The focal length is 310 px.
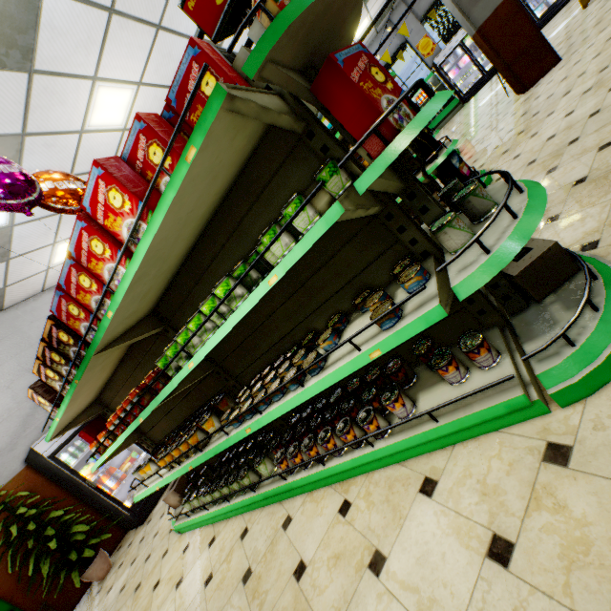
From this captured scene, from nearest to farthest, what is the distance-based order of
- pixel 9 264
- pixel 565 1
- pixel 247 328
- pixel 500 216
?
pixel 500 216, pixel 247 328, pixel 9 264, pixel 565 1

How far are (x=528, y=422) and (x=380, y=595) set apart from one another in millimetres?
1045

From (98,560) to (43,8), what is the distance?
24.6 feet

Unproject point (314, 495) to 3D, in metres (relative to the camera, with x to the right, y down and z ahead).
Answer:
(0.07, 1.41, 2.27)

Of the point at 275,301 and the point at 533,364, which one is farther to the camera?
the point at 275,301

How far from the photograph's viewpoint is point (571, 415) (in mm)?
1308

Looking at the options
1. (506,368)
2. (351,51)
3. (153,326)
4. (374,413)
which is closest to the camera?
(351,51)

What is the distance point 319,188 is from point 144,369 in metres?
2.91

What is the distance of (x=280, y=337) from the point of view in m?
2.43

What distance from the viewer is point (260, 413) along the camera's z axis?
6.79 feet

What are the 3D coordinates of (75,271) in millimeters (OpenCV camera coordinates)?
(-1445, -213, 1923)

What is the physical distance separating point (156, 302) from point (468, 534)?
253 cm

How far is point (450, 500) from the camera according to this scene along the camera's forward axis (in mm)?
1453

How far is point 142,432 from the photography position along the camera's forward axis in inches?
157

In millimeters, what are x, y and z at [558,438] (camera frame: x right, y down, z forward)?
(1062, 560, 1285)

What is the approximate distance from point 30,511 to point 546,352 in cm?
690

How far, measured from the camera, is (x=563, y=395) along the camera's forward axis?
1.33 metres

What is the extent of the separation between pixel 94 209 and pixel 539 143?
4739 mm

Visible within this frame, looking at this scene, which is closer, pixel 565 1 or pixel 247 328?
pixel 247 328

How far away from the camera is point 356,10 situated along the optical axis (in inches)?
56.7

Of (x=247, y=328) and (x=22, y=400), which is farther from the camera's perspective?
(x=22, y=400)

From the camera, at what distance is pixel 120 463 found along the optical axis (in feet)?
20.5

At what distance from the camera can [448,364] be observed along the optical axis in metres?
1.69
